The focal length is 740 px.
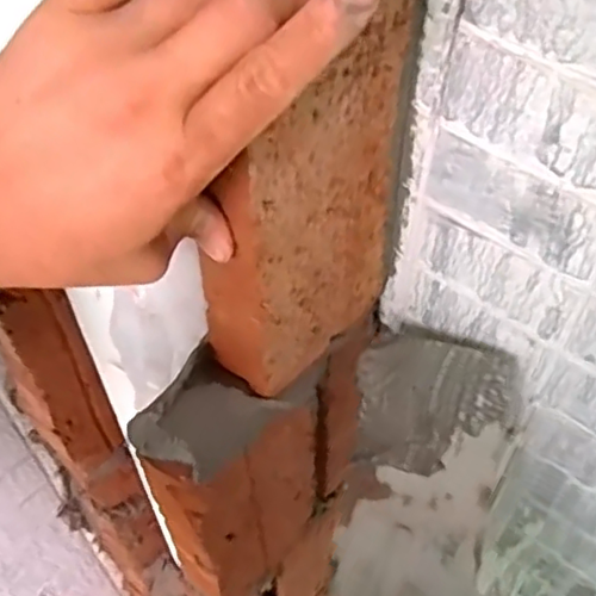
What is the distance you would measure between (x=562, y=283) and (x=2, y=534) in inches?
19.58

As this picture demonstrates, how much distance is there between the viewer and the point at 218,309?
15.75 inches

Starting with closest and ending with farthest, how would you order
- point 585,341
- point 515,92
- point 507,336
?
point 515,92 → point 585,341 → point 507,336

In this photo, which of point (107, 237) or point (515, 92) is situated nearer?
point (107, 237)

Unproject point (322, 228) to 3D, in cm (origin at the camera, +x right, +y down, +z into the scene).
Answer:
(1.2, -3.4, 36.8)

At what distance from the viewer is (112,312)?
0.402 meters

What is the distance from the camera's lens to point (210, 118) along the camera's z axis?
25.6cm

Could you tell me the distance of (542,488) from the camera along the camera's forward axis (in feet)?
1.594

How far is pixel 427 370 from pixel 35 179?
10.46 inches

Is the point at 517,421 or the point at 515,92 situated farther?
the point at 517,421

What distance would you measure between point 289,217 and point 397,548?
0.229m

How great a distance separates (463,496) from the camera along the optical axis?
43.0cm

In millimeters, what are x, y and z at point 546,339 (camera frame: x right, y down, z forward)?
(135, 23, 402)

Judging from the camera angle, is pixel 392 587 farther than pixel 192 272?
Yes

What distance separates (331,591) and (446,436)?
0.131 metres

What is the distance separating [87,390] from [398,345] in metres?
0.221

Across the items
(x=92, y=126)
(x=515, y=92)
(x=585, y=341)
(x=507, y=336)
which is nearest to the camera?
(x=92, y=126)

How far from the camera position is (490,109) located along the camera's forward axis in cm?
34.3

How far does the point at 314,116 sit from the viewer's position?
31.3 cm

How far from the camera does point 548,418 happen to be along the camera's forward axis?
44.0cm

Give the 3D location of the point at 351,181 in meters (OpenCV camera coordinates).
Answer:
(0.026, -0.056, 0.365)

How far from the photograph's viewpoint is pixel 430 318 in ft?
1.519

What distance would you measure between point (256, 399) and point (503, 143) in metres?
0.187
